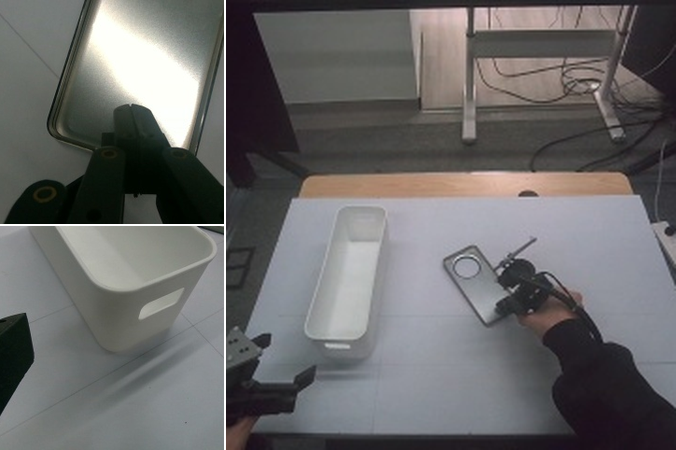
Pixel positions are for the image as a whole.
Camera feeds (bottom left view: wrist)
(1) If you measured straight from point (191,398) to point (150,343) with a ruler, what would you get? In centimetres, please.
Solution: About 6.5 cm.
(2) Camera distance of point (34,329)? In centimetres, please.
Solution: About 21.7 cm.
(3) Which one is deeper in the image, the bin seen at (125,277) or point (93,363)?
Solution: The bin seen at (125,277).
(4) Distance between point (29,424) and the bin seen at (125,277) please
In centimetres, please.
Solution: About 19.0 cm.
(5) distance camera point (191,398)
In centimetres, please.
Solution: About 17.9 cm.
